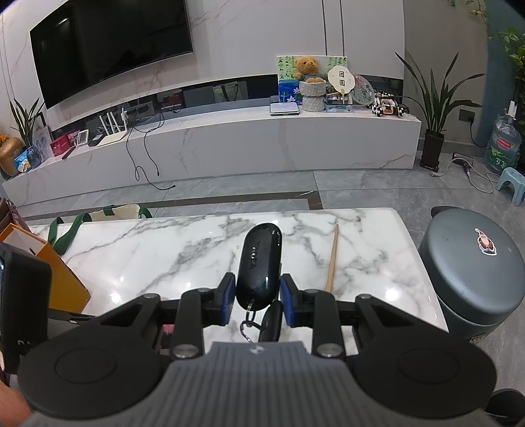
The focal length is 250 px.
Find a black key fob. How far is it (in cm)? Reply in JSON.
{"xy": [259, 267], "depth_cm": 13.7}
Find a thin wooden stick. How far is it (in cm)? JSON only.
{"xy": [336, 232], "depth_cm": 35.3}
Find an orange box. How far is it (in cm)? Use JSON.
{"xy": [70, 295], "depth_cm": 25.9}
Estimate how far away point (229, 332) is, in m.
0.254
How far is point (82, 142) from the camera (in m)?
1.388
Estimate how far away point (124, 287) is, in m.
0.313
